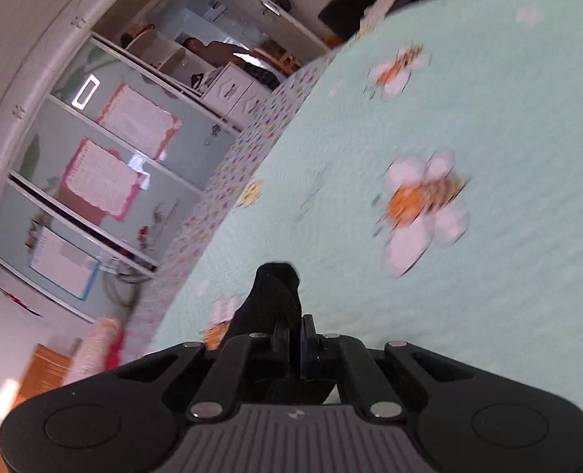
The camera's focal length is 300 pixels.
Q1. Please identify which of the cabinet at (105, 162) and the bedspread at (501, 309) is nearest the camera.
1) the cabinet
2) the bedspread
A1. 2

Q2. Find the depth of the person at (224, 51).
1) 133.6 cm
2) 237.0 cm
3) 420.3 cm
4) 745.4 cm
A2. 2

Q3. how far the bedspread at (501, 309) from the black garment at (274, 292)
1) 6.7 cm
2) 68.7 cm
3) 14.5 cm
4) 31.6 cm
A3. 3

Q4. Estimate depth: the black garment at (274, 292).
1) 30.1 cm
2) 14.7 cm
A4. 2

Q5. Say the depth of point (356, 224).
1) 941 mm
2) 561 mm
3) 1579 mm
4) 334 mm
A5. 4

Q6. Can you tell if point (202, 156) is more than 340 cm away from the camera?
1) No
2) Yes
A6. 1

